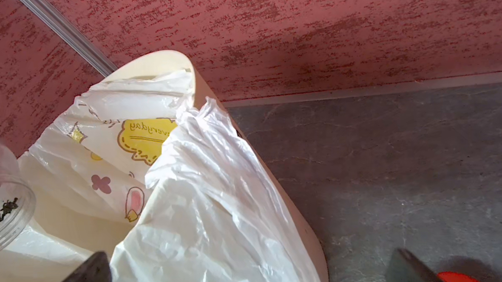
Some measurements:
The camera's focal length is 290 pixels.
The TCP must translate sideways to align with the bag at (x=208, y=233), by 0.8 inches to the left.
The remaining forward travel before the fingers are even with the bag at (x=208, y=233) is 1.7 inches.
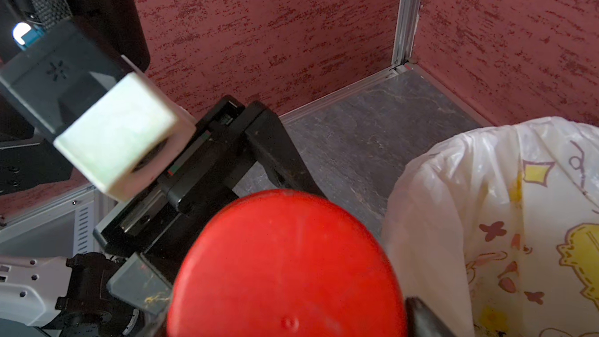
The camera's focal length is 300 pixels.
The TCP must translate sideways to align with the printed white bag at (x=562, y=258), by 9.1 inches to the right.
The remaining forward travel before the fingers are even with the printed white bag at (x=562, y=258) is 5.1 inches.
